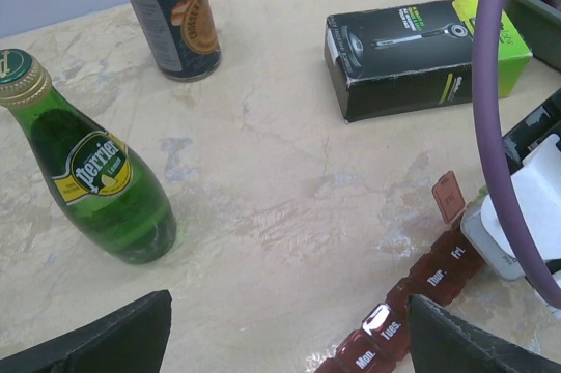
### Lateral avoidance of the black-and-lime box at (396,60): which direction should the gripper move?
(A) left
(B) right
A

### I need the black-and-lime box at (396,60) at the green lid at (4,66). Do I move it left or right in the picture?
(A) right
(B) left
B

### is the black-and-lime box at (396,60) farther from the camera than the green lid at (4,66) or closer? select one please
(A) closer
(B) farther
B

